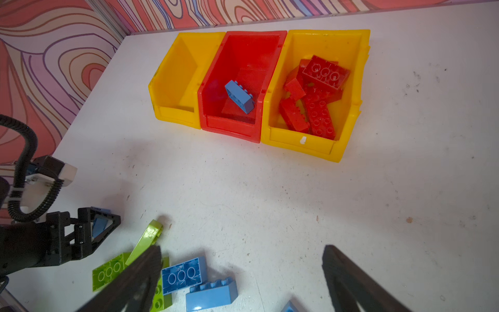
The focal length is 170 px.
> If the red lego brick at 328,75 must end up exactly halfway across the photo, which way does it travel, left or right?
A) left
B) right
A)
> If some code reports x(the red lego brick at 328,75) > x(the blue brick at 217,294) for this photo, which way across the image, left or right, does its x-axis run?
A) right
B) left
A)
> To keep a napkin apart from the yellow bin at 342,46, which side of the photo, right or left, should it be placed on?
A) left
B) right
A)
> If the camera wanted to lean toward the yellow bin at 342,46, which way would it lean, right or left?
A) right
B) left
A)
